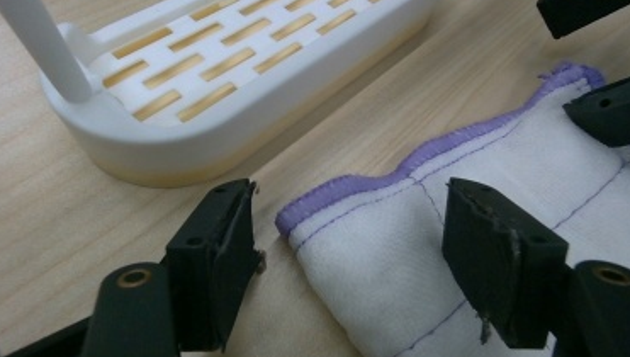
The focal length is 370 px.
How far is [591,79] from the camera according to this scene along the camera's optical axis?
0.136 metres

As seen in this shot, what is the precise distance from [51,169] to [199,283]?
8.1 centimetres

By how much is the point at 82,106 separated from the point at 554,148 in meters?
0.145

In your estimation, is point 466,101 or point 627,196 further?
point 466,101

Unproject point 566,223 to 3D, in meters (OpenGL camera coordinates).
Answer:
(0.069, -0.012, -0.099)

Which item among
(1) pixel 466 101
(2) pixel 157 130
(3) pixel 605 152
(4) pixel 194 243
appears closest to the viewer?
(4) pixel 194 243

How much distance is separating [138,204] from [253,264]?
4.1 centimetres

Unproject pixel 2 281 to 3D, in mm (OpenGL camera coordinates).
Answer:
(-82, -27, -98)

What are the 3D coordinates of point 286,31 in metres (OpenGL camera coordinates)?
(-0.011, 0.056, -0.140)

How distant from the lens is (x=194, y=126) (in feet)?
0.321

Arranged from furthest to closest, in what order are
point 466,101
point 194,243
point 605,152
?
point 466,101 → point 605,152 → point 194,243

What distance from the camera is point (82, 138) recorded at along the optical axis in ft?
0.331

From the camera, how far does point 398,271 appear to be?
0.328 feet

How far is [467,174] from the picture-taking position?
0.108m

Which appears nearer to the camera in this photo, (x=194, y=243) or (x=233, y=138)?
(x=194, y=243)

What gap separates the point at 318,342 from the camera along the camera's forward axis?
0.321 feet

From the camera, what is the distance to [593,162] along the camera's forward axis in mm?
121

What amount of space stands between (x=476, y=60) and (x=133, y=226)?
0.150 metres

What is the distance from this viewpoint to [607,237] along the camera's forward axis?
0.097m

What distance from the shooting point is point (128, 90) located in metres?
0.118

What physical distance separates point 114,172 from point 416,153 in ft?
0.317

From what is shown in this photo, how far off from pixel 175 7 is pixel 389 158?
96mm
